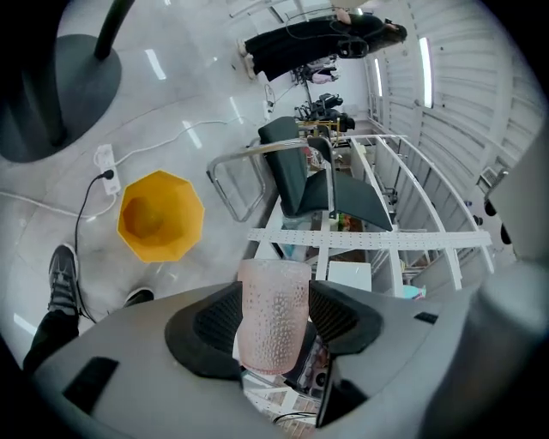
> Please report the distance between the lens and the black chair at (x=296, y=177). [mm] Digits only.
691
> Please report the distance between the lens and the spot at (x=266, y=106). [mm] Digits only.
1162
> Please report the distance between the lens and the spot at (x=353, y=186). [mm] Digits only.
769
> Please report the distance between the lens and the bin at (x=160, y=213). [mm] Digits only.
431
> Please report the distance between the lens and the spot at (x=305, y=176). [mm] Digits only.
931
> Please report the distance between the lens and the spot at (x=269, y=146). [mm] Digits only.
442
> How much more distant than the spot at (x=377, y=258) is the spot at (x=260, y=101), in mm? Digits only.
263
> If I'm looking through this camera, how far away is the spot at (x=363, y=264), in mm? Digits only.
646
